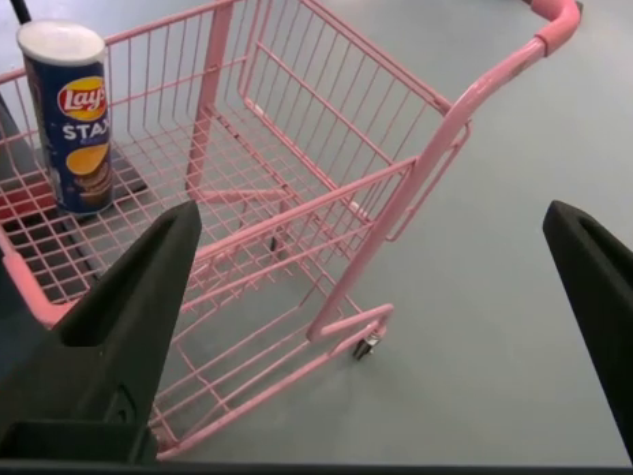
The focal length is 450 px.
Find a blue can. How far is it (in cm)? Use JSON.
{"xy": [63, 116], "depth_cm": 42.6}
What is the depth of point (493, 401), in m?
1.11
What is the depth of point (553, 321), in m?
1.28
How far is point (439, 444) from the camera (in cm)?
102.4
